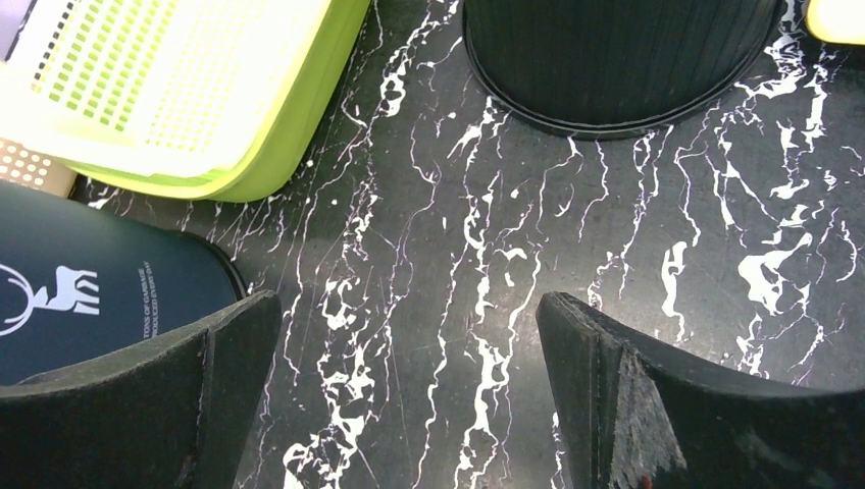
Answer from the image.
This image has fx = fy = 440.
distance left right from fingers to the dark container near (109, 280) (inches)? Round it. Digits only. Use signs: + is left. +7
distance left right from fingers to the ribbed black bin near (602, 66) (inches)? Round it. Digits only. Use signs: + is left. -5
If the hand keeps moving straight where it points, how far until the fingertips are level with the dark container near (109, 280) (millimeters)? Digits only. 76
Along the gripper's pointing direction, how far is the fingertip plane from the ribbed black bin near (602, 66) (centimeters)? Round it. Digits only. 18
